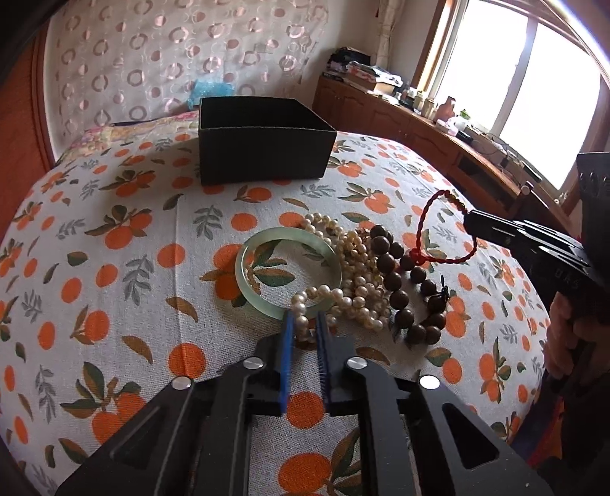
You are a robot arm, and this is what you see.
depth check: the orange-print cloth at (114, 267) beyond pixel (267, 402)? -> yes
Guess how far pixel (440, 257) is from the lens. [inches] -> about 8.1 inches
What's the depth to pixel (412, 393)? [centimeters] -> about 6.4 centimeters
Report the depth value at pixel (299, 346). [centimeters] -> about 12.5 centimeters
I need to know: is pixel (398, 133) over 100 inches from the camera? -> no
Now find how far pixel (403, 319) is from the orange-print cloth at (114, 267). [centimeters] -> about 19.9 centimeters
